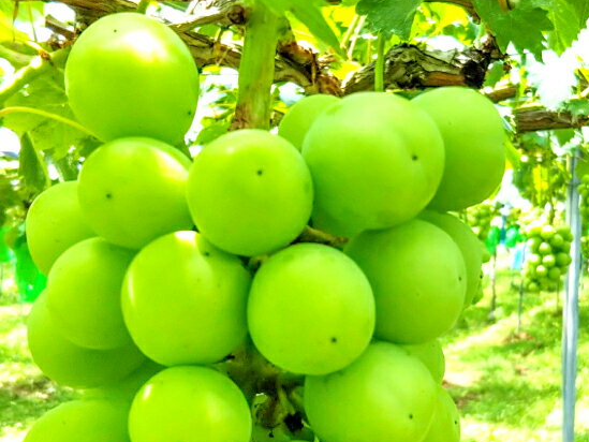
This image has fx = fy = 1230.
(1) What's the camera's distance to the green grape at column 373, row 161?
Solution: 271 millimetres.
(2) What's the camera's distance to the grape bunch at column 246, row 322?
Solution: 280 millimetres.
(3) What's the camera's distance to the grape stem at column 256, row 70?
Solution: 301 millimetres.
(4) the green grape at column 373, row 161 how wide
Solution: Something like 31 millimetres.
(5) How wide does the hand have to open to take the grape stem at column 256, row 70?
Solution: Around 9 millimetres across.
(6) how far is the grape stem at column 256, row 70 from the grape bunch at column 246, row 322 in real life
Solution: They're about 65 millimetres apart.
